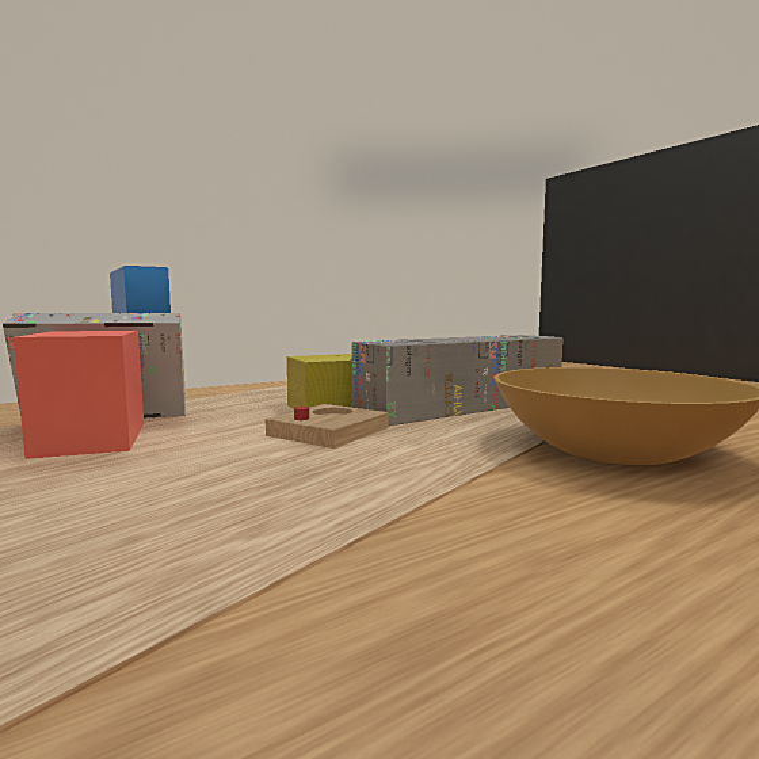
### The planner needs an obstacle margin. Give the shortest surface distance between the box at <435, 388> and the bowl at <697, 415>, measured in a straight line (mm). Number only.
52

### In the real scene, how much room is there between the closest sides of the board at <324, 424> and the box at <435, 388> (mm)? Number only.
4

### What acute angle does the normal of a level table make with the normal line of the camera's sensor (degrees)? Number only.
82

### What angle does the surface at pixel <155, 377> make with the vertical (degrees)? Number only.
15

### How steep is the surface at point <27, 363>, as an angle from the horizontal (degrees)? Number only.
90

